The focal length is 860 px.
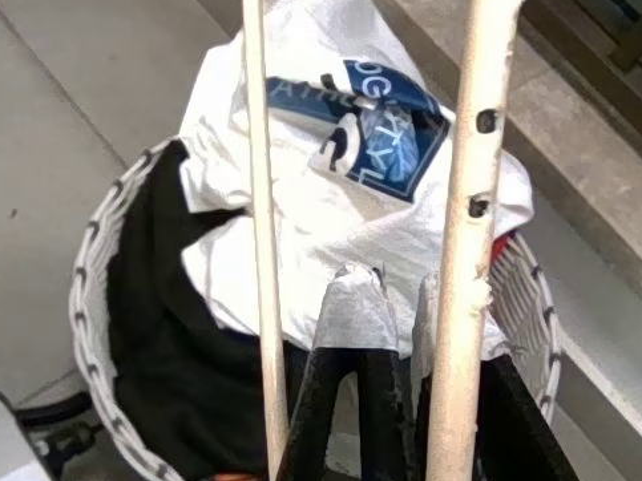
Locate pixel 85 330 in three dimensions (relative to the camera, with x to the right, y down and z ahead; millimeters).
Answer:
(-160, 62, 585)

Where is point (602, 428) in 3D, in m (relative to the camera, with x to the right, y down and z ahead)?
(0.315, 0.210, 0.945)

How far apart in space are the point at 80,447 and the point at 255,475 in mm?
159

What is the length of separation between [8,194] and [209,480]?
1.726 feet

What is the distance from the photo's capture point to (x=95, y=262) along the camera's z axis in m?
0.625

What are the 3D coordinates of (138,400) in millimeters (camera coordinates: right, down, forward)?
(-122, 108, 573)

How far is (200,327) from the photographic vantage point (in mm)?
610

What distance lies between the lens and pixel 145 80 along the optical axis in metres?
1.095

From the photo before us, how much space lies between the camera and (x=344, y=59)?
1.768 feet

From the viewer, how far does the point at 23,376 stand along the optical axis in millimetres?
873

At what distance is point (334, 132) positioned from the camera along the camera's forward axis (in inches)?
21.99

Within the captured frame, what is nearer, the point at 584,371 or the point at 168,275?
the point at 168,275

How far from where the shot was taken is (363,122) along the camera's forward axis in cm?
53.5

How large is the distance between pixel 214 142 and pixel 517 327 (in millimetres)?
276

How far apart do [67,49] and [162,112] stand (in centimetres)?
14.5

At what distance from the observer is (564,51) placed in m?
0.855

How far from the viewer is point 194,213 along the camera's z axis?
2.116 feet

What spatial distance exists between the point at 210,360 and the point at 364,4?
28.6cm

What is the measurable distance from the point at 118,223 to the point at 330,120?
0.626 ft
